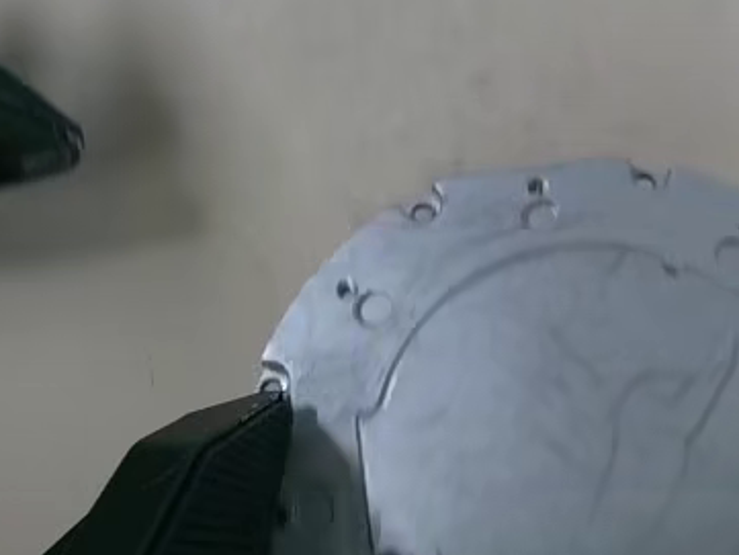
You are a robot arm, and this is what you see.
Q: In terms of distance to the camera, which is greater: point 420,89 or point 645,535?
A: point 420,89
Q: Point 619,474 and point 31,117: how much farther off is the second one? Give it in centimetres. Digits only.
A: 8.0
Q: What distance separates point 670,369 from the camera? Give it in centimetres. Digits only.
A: 9.5
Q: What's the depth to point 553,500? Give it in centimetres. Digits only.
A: 8.9
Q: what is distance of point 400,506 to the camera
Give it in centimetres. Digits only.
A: 9.2
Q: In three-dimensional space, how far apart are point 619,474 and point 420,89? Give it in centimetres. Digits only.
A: 12.5
